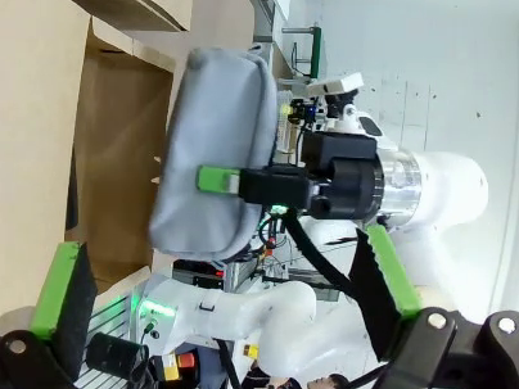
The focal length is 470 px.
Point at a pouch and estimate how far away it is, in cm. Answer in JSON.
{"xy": [213, 135], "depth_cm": 42.2}
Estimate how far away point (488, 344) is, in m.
0.08
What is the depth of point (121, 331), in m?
0.94
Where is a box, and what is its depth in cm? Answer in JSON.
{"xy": [117, 185], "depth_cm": 52.5}
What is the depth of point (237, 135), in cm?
42.6
